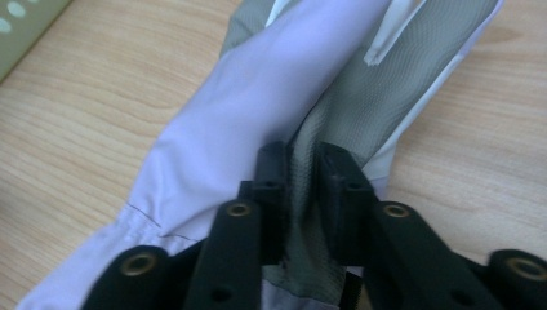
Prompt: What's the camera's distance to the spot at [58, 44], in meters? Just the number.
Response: 0.204

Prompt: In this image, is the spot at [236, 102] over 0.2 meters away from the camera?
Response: nope

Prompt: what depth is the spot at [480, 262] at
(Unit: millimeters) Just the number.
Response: 104

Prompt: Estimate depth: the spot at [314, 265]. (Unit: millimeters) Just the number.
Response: 95

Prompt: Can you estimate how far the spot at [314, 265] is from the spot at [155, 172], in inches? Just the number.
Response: 2.7

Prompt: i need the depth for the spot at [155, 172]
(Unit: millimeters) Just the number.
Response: 110

